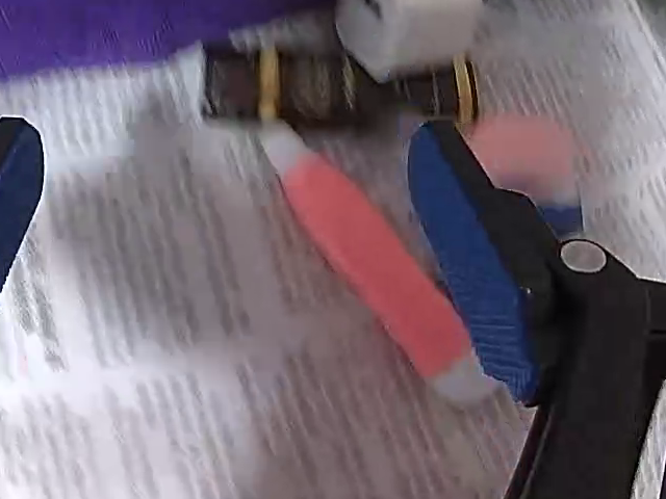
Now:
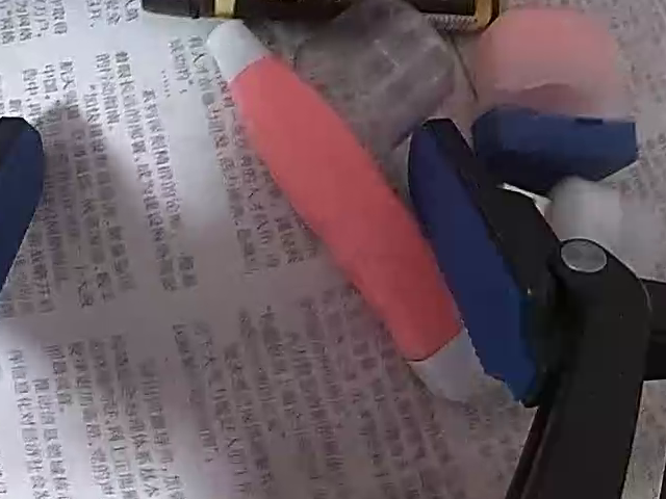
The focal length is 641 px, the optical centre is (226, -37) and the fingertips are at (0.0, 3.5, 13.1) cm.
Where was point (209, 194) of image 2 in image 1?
[258, 258]
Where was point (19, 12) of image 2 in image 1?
[94, 116]
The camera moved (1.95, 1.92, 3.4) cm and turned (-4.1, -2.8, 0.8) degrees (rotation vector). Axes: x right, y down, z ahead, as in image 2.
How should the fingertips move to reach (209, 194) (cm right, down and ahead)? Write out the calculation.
Same point in image 1: (258, 258)
Lens distortion: significant, but it mostly cancels in the depth
Corrected for the turn = (258, 258) rotated by (4.1, 2.8, -0.8) degrees = (292, 204)
Disparity in x = 292 - 209 = 83 px
Pixels from centre = 292 - 226 = 66 px
Depth = (focal length · move right - pixels from centre · move ahead) / disparity = (641 · 1.95 - 66 · 3.4) / 83 = (1249.95 - 224.4) / 83 = 1025.55 / 83 = 12.4 cm
Right of the camera ≈ -0.3 cm
Down from the camera ≈ 4.7 cm
From the fingertips = (right, down, depth) - fingertips = (-0.3, 4.7, 12.4) - (0.0, 3.5, 13.1) = (-0.3, 1.2, -0.7) cm
Between the fingers? yes
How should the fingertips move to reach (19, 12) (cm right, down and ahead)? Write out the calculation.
Same point in image 1: (94, 116)
Lens distortion: small
Corrected for the turn = (94, 116) rotated by (4.1, 2.8, -0.8) degrees = (130, 69)
Disparity in x = 130 - 19 = 111 px
Pixels from centre = 130 - 226 = -96 px
Depth = (focal length · move right - pixels from centre · move ahead) / disparity = (641 · 1.95 - (-96) · 3.4) / 111 = (1249.95 - (-326.4)) / 111 = 1576.35 / 111 = 14.2 cm
Right of the camera ≈ -4.8 cm
Down from the camera ≈ 1.1 cm
From the fingertips = (right, down, depth) - fingertips = (-4.8, 1.1, 14.2) - (0.0, 3.5, 13.1) = (-4.8, -2.4, 1.1) cm
Between the fingers? no
